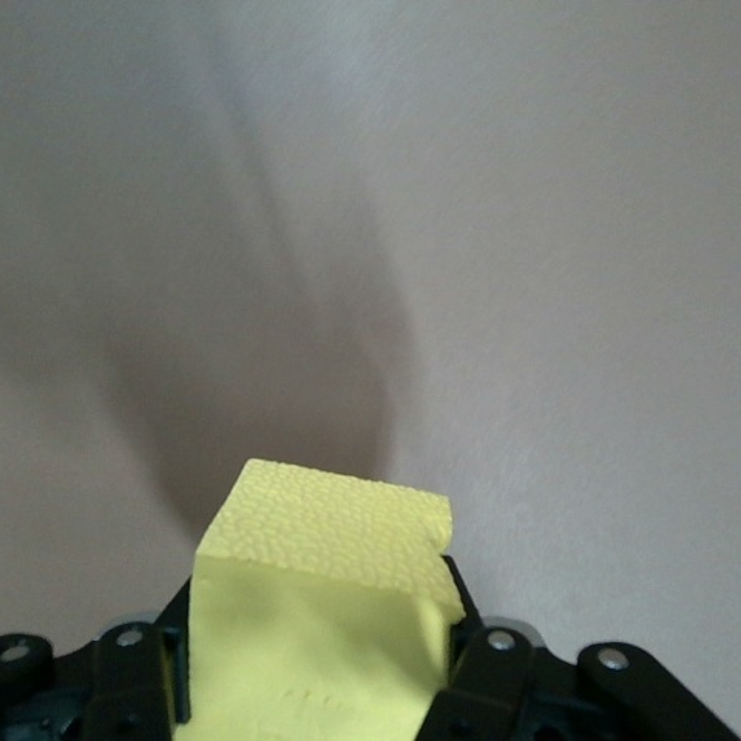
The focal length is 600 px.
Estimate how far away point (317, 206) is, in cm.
19.1
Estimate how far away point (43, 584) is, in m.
0.212
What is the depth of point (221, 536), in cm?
12.3
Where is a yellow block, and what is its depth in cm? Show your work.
Location: (326, 605)
Edges: (192, 597), (450, 624)
Size in pixels = sqrt((450 - 192)^2 + (624 - 597)^2) = 259 px
True size: about 5.1 cm
Distance from the camera = focal length * true size / size in pixels = 600 * 5.1 / 259 = 11.8 cm
